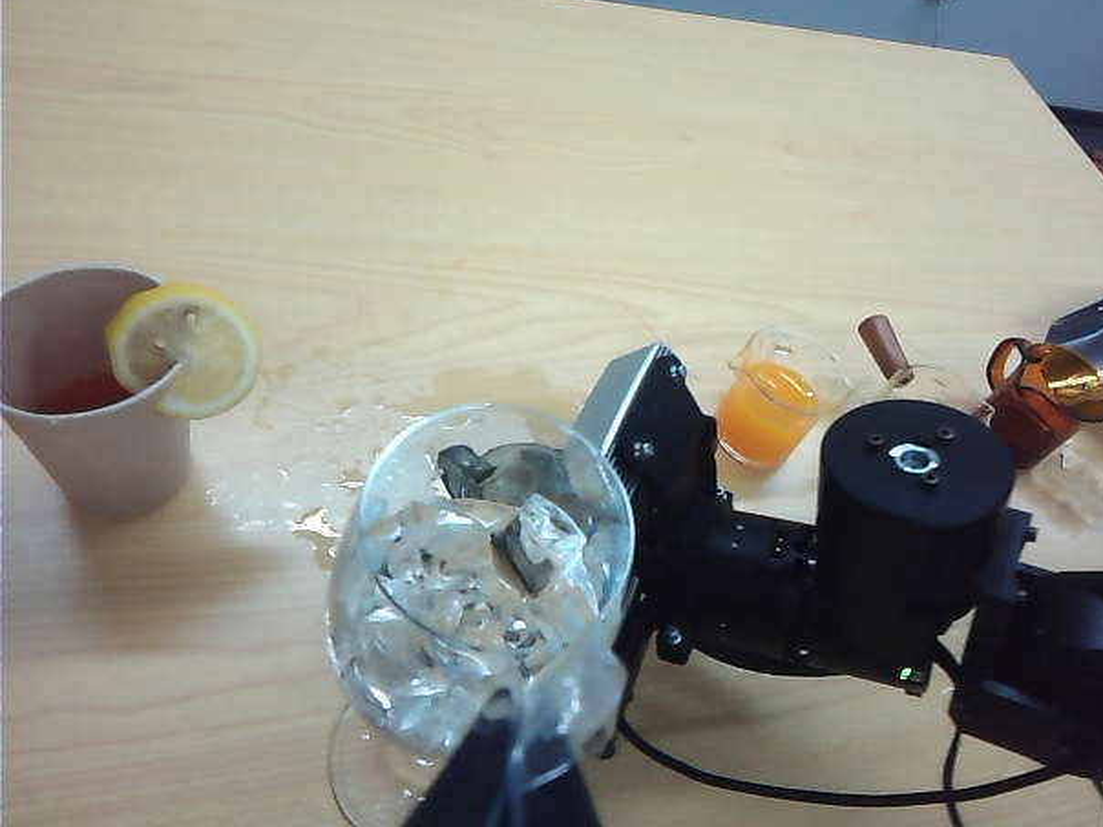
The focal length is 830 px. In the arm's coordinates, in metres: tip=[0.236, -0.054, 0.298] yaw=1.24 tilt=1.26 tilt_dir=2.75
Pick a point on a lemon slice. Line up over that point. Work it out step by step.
Lemon slice: at (185, 351)
Where the gripper would land: below the image
Gap right in the image ≈ -0.123 m
Gap up in the image ≈ 0.185 m
Image right, in the arm's axes = (cos(yaw), sin(yaw)) = (cos(1.24), sin(1.24)) = (0.325, 0.946)
Image up, in the arm's axes = (-sin(yaw), cos(yaw)) = (-0.946, 0.325)
Move = gap right * image right + gap up * image up = -0.123 * (0.325, 0.946) + 0.185 * (-0.946, 0.325) = (-0.215, -0.056) m
New position = tip + move = (0.236, -0.054) + (-0.215, -0.056) = (0.021, -0.110) m
Distance to move = sqrt((-0.215)^2 + (-0.056)^2) = 0.222 m
Lined up to begin with (within 0.02 m)? 0.222 >= 0.02, so no
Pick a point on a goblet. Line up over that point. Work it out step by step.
Goblet: at (484, 574)
Where the gripper would land: below the image
Gap right in the image ≈ -0.003 m
Gap up in the image ≈ 0.065 m
Image right, in the arm's axes = (cos(yaw), sin(yaw)) = (cos(1.24), sin(1.24)) = (0.325, 0.946)
Image up, in the arm's axes = (-sin(yaw), cos(yaw)) = (-0.946, 0.325)
Move = gap right * image right + gap up * image up = -0.003 * (0.325, 0.946) + 0.065 * (-0.946, 0.325) = (-0.062, 0.018) m
New position = tip + move = (0.236, -0.054) + (-0.062, 0.018) = (0.174, -0.036) m
Distance to move = sqrt((-0.062)^2 + 0.018^2) = 0.065 m
Lined up to begin with (within 0.02 m)? 0.065 >= 0.02, so no
